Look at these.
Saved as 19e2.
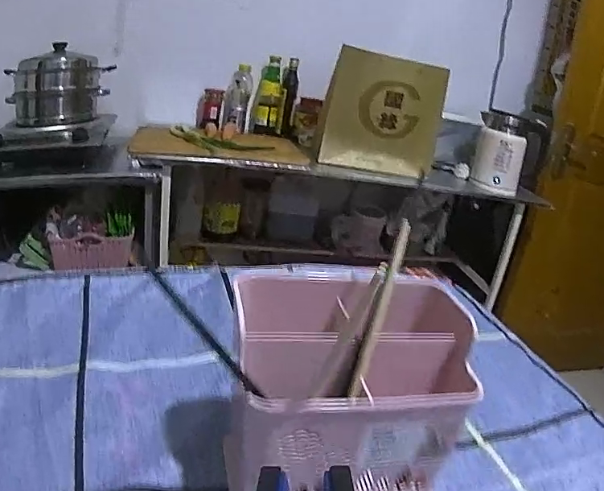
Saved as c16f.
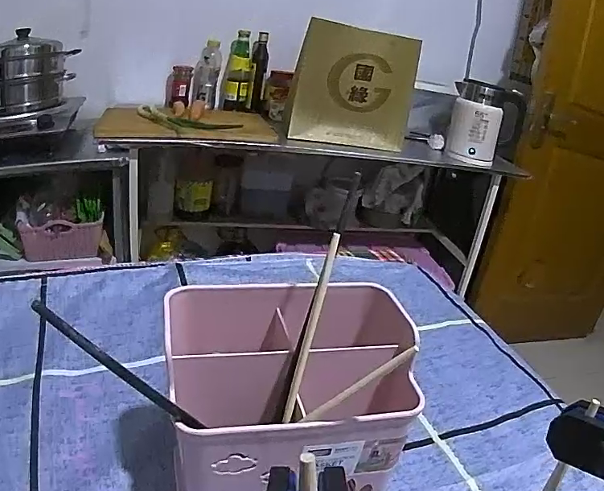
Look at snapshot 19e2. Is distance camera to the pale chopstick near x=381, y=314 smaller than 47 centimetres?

yes

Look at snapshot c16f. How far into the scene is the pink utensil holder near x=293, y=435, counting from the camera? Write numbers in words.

twenty-five centimetres

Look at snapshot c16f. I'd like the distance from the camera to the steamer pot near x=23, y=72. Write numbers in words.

one hundred five centimetres

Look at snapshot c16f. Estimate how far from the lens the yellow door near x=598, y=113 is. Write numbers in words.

one hundred forty-six centimetres

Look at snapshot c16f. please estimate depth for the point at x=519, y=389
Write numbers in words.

forty-six centimetres

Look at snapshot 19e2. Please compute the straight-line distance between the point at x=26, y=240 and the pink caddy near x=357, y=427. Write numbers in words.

one hundred eighteen centimetres

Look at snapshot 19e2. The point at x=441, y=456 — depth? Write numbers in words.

twenty-nine centimetres

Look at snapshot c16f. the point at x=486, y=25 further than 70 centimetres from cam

yes

